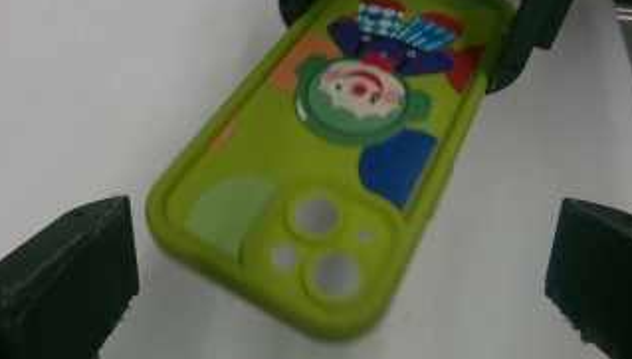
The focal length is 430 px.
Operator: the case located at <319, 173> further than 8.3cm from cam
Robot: Yep.
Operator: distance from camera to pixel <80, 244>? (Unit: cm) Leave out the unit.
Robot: 6.9
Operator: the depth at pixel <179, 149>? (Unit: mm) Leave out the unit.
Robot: 244
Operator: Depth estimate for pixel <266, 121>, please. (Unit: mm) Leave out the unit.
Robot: 139
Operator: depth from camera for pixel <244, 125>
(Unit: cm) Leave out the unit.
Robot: 13.9
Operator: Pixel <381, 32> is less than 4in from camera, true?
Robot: Nope.
